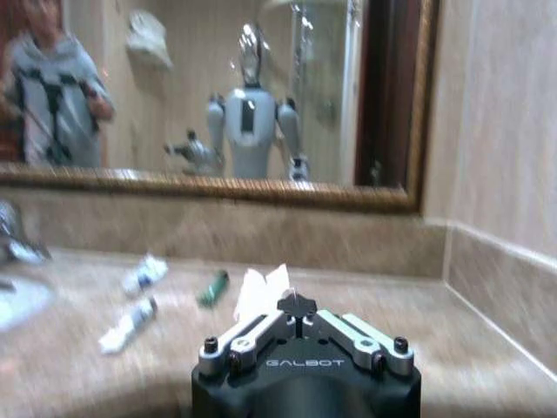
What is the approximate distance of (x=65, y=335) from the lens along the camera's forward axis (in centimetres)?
46.9

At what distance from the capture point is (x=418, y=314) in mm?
596

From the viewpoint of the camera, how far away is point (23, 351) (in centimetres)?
43.2

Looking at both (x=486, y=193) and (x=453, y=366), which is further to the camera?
(x=486, y=193)

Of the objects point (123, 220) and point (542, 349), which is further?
point (123, 220)

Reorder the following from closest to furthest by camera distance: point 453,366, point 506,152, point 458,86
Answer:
point 453,366
point 506,152
point 458,86

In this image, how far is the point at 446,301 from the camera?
65.8cm

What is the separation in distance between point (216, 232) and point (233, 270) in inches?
3.54

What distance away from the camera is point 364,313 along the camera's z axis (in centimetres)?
58.4

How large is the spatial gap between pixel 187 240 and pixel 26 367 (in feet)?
1.32

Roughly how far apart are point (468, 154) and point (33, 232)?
1181mm

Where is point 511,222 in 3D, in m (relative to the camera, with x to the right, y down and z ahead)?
(0.463, 0.011, 0.560)

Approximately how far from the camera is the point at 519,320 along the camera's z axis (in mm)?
516

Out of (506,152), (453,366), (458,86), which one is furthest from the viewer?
(458,86)

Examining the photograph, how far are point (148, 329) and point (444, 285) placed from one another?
70.5 cm

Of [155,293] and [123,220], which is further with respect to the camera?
[123,220]

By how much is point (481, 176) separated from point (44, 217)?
44.86 inches

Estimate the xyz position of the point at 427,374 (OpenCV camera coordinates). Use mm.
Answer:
(231, 187, 440)

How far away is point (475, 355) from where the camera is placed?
489 mm

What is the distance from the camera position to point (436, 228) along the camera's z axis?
739mm

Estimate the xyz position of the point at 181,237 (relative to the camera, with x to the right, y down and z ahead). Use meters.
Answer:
(-0.271, 0.045, 0.775)

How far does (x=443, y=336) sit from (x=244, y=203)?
19.89 inches

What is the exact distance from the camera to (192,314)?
0.55m
